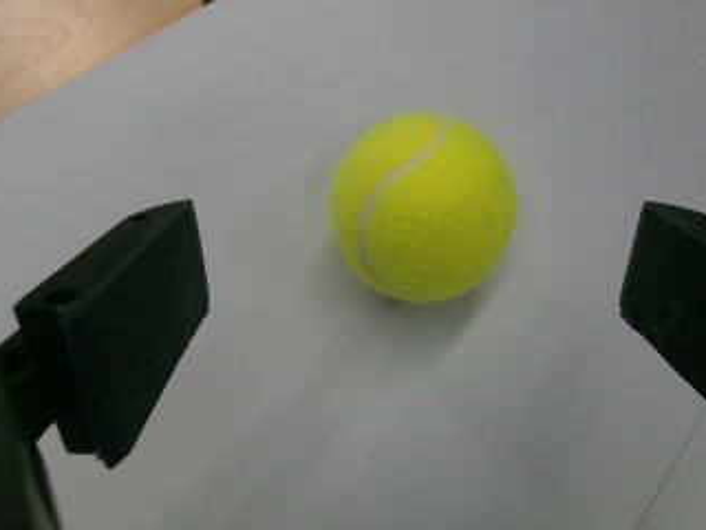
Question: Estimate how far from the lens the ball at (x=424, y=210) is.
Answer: 0.143 meters.

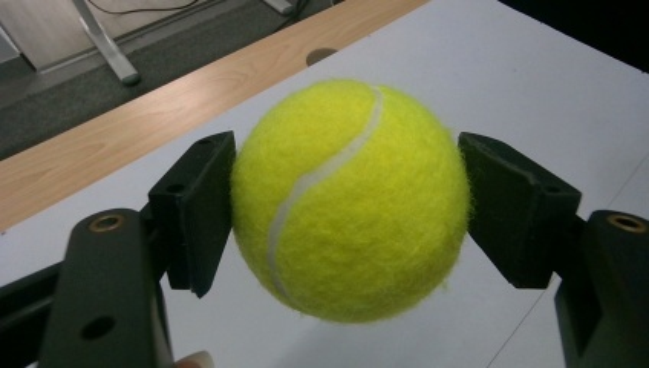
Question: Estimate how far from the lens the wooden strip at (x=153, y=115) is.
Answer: 0.352 meters.

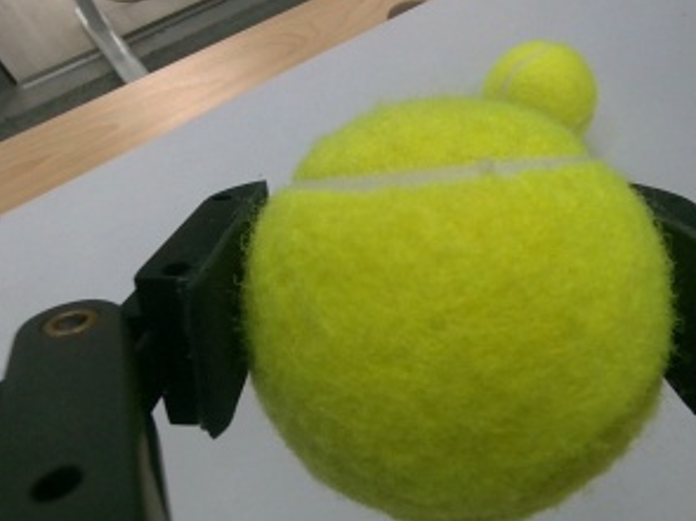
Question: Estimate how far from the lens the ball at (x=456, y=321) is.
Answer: 0.065 meters.

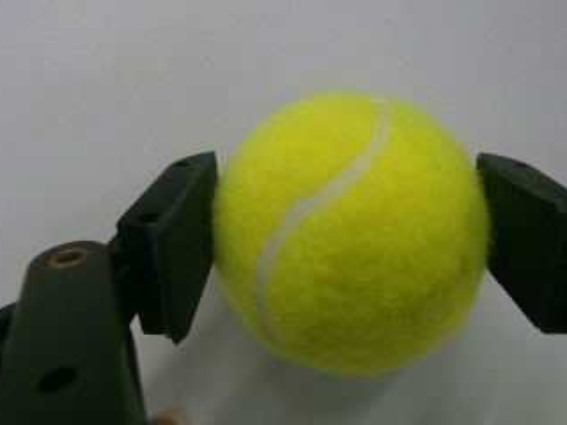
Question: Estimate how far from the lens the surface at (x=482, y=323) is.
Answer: 0.121 meters.

